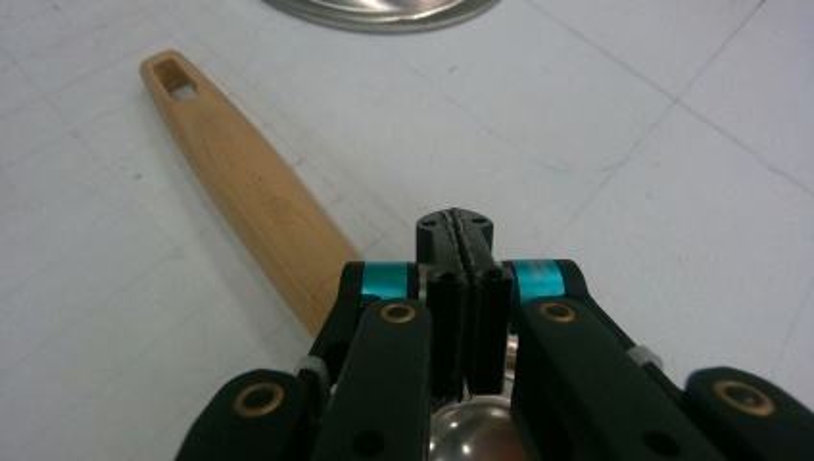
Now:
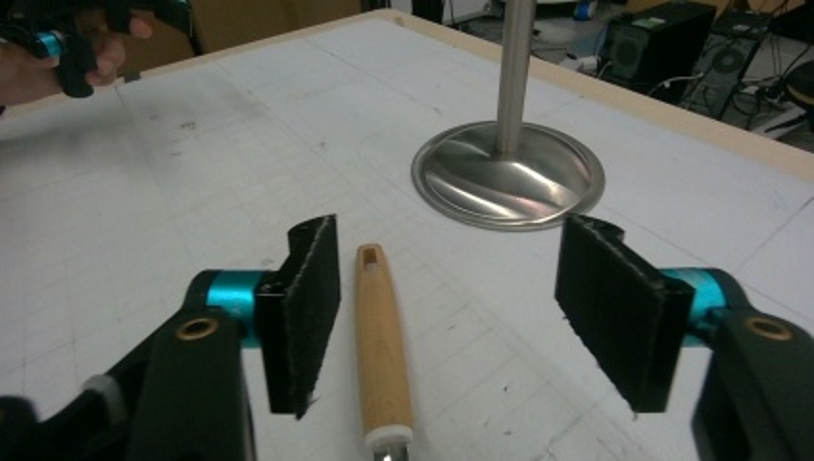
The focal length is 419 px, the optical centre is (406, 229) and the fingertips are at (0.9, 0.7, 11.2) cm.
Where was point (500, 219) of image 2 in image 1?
[361, 13]
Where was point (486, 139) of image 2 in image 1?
out of view
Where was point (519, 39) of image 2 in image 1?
out of view
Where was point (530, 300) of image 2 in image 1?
[406, 148]
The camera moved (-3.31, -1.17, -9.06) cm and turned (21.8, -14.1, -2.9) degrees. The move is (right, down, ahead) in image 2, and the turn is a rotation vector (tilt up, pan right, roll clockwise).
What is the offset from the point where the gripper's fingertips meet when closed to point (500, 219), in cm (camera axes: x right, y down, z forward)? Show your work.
In image 1: (361, 13)
Lens distortion: small
Without the rotation = (361, 13) rotated by (-21.8, 14.1, 2.9) degrees = (471, 189)
Shift in y = 189 - 219 = -30 px
Pixels from centre = 189 - 229 = -40 px
Depth = (focal length * move down - pixels from centre * move ahead) / shift = (419 * (-1.17) - (-40) * (-9.06)) / (-30) = (-490.23 - 362.4) / (-30) = -852.63 / (-30) = 28.4 cm
Right of the camera = (x - centre x) * depth / focal length = (500 - 406) * 28.4 / 419 = 6.4 cm
Down from the camera = (y - centre y) * depth / focal length = (219 - 229) * 28.4 / 419 = -0.7 cm
From the fingertips = (right, down, depth) - fingertips = (6.4, -0.7, 28.4) - (0.9, 0.7, 11.2) = (5.5, -1.4, 17.2) cm
Between the fingers? no
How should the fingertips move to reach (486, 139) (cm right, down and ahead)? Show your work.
In image 1: out of view, so can't triangulate
Depth ≈ 34.0 cm
Right of the camera = (x - centre x) * depth / focal length = (486 - 406) * 34.0 / 419 = 6.5 cm
Down from the camera = (y - centre y) * depth / focal length = (139 - 229) * 34.0 / 419 = -7.3 cm
From the fingertips = (right, down, depth) - fingertips = (6.5, -7.3, 34.0) - (0.9, 0.7, 11.2) = (5.6, -8.0, 22.8) cm
Between the fingers? no
